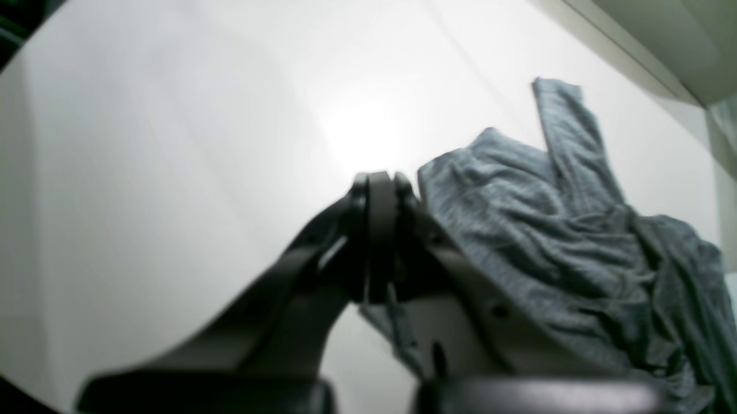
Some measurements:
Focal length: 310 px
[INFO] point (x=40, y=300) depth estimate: 19 cm
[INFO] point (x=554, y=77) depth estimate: 44 cm
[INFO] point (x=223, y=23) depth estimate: 30 cm
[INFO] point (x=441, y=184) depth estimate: 32 cm
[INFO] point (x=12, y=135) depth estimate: 21 cm
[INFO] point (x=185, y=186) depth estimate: 24 cm
